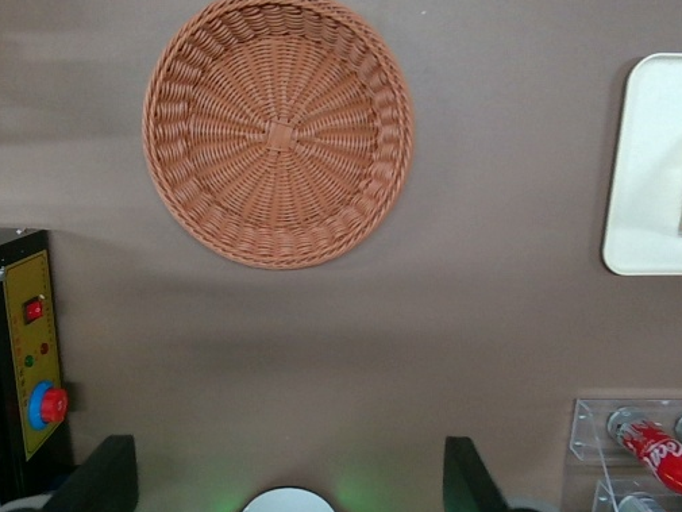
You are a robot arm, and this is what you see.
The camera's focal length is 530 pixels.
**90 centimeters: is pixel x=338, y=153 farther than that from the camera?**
No.

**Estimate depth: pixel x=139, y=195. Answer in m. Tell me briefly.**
The depth of pixel x=139, y=195 is 0.630 meters.

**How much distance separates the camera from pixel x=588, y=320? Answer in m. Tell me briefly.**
The camera is separated from pixel x=588, y=320 by 0.695 meters.

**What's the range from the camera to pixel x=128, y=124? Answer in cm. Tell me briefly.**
Seen from the camera, pixel x=128, y=124 lies at a depth of 61.1 centimeters.

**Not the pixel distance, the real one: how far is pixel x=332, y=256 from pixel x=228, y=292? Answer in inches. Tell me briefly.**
Measured point to point, pixel x=332, y=256 and pixel x=228, y=292 are 6.1 inches apart.

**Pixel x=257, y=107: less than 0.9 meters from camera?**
Yes.

